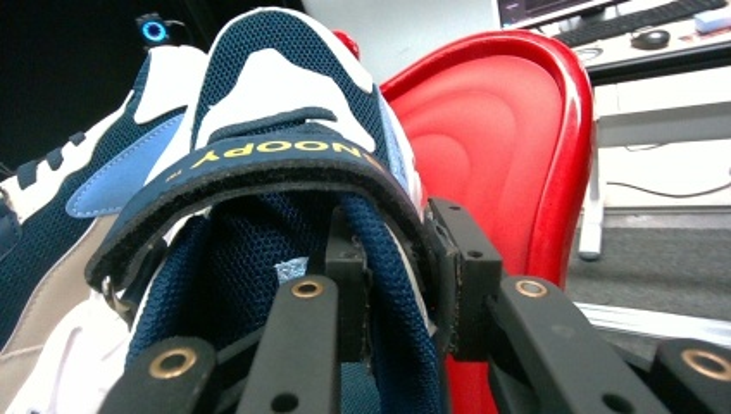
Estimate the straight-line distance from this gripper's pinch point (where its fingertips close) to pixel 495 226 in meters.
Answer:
0.08

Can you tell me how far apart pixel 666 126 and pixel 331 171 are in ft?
5.66

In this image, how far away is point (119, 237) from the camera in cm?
7.4

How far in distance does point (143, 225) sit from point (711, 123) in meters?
1.78

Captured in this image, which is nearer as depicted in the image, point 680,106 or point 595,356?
point 595,356

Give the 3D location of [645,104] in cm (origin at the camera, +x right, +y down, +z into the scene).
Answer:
(106.3, -38.6, 140.6)

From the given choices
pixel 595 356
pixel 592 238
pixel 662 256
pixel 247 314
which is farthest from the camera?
pixel 592 238

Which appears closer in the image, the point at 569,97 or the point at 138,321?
the point at 138,321

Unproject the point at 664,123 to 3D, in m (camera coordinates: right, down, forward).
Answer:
(1.099, -0.304, 1.361)

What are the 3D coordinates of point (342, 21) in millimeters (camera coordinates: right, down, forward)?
(-94, -774, 1564)

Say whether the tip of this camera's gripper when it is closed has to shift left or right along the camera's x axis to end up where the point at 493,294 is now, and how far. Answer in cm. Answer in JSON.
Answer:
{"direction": "right", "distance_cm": 1.8}

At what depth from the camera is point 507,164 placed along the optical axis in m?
0.19

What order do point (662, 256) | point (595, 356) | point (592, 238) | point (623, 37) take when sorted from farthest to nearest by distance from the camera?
point (592, 238), point (662, 256), point (623, 37), point (595, 356)

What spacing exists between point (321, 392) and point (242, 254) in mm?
58

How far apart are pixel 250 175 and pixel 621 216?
1.79 metres

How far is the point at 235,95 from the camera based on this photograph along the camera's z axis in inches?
4.15

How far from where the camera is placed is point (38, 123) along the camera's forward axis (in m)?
0.92

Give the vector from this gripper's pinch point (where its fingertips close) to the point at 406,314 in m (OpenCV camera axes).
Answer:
(0.000, 0.017, -0.031)

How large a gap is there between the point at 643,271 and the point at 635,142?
50.7 centimetres

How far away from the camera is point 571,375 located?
0.166ft

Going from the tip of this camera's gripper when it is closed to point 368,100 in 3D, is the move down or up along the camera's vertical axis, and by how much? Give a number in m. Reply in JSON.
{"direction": "up", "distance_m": 0.039}

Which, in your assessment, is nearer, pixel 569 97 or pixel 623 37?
pixel 569 97

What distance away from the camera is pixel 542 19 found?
4.222 feet

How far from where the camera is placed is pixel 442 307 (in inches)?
3.34

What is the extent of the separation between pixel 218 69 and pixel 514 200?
136 millimetres

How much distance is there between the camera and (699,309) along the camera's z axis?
1.11 metres

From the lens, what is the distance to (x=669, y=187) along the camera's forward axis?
1.54m
